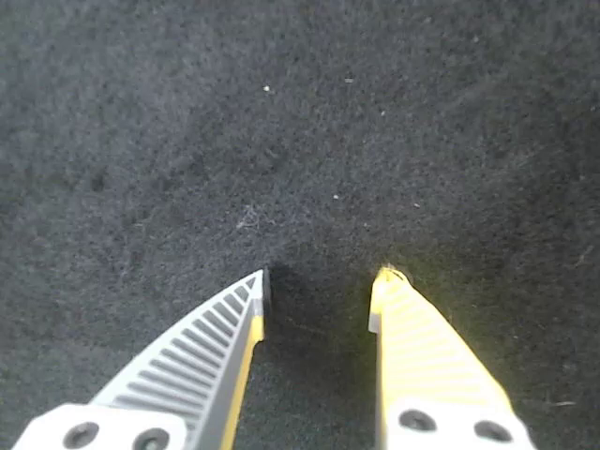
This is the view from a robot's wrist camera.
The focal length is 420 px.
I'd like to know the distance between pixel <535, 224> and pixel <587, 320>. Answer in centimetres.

approx. 4.0 centimetres

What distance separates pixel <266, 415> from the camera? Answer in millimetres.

approx. 170 millimetres

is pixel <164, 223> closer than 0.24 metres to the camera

yes

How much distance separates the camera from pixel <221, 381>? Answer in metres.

approx. 0.092 metres

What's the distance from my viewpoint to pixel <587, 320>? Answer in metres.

approx. 0.150 metres

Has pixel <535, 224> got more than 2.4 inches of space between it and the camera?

yes

